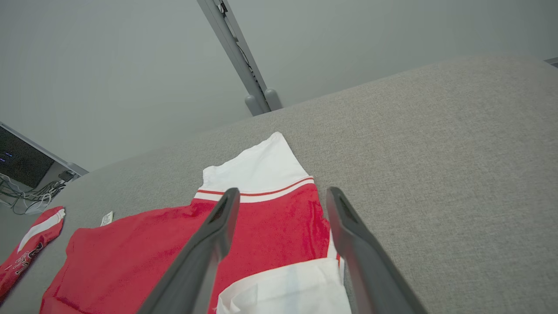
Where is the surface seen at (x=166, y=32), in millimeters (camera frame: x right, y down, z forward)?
(-294, -369, 547)

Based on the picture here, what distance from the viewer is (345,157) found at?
0.262 meters

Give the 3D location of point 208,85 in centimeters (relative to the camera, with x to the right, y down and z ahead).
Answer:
(-22.3, -27.7, 66.8)

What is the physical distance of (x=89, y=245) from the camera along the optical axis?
327mm

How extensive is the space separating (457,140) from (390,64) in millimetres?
477

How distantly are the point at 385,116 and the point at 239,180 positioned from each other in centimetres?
21.3

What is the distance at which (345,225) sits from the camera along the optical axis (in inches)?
3.29

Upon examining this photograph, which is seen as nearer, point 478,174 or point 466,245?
point 466,245

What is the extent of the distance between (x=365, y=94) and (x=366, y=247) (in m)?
0.320

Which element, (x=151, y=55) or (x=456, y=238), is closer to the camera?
(x=456, y=238)

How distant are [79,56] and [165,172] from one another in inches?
21.33

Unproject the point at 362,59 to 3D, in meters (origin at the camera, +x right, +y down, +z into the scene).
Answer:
(0.229, -0.320, 0.594)

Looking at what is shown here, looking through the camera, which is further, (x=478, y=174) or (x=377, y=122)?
(x=377, y=122)

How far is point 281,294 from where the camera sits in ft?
0.596

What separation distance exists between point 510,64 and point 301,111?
0.973 feet

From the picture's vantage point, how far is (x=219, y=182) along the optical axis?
303 millimetres

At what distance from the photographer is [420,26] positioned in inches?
20.49

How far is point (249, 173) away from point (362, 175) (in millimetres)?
146

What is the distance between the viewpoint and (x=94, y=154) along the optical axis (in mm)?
928

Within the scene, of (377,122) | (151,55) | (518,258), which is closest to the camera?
(518,258)

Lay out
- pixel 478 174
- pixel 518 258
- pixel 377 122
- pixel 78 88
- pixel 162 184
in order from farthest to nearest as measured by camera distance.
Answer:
1. pixel 78 88
2. pixel 162 184
3. pixel 377 122
4. pixel 478 174
5. pixel 518 258

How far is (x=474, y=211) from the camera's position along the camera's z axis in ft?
0.607

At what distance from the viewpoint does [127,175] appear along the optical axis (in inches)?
17.17
